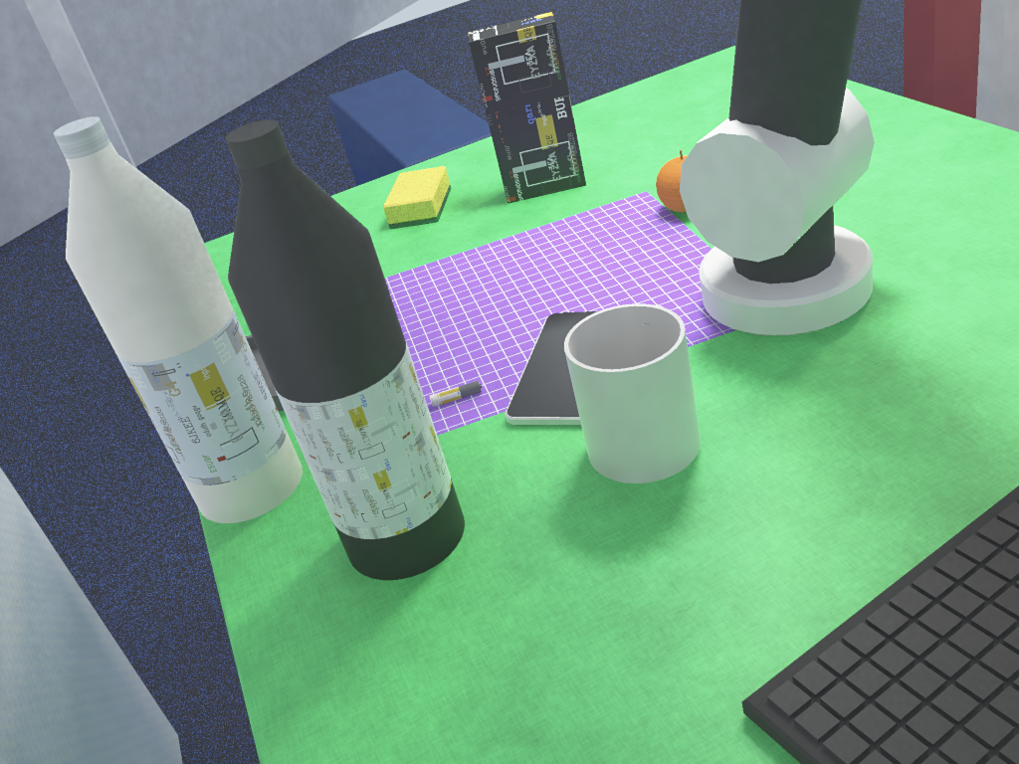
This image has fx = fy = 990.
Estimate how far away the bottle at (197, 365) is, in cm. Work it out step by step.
Actual span ≈ 31.5 cm
Edge pixels: (68, 123), (273, 508)
Span in the image = √((273 − 68)² + (508 − 123)²) = 436 px
Distance = focal length × actual span ÷ span in the image = 990 × 31.5 ÷ 436 = 71.5 cm
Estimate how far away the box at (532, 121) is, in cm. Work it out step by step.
Actual span ≈ 19.4 cm
Edge pixels: (509, 22), (550, 193)
Span in the image = √((550 − 509)² + (193 − 22)²) = 176 px
Distance = focal length × actual span ÷ span in the image = 990 × 19.4 ÷ 176 = 109.1 cm
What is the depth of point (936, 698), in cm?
50.2
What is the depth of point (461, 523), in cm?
70.3
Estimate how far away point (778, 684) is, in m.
0.53
